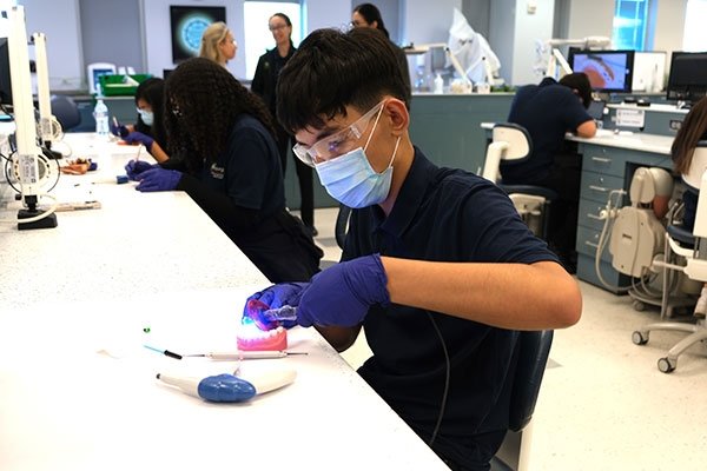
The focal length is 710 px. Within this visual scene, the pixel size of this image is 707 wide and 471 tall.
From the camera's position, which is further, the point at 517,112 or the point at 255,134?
the point at 517,112

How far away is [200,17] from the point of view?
774 cm

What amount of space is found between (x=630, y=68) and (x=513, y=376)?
4.80 m

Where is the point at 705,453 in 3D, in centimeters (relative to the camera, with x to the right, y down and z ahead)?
(101, 63, 203)

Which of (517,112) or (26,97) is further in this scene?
(517,112)

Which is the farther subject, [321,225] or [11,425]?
[321,225]

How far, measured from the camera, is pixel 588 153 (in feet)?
11.9

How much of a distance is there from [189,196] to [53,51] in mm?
5986

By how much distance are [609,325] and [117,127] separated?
3.00m

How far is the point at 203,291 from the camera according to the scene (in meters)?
1.27

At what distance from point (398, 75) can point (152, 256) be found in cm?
76

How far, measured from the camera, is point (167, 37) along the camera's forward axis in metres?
7.67

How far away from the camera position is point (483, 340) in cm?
103

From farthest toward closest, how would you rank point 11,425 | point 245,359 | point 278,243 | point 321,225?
1. point 321,225
2. point 278,243
3. point 245,359
4. point 11,425

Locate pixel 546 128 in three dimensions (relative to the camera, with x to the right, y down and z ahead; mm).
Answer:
(1042, -577, 3816)

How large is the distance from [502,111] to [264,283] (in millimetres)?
4742

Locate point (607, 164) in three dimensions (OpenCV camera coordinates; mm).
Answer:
(1254, -352, 3486)

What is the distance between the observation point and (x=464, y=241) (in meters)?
1.00

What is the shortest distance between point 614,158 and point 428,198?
2669 millimetres

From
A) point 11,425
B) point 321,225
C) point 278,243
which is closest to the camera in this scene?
point 11,425

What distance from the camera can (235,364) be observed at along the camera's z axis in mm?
954

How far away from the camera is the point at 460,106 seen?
18.3 feet

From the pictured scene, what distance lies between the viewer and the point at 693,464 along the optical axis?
1.98 m
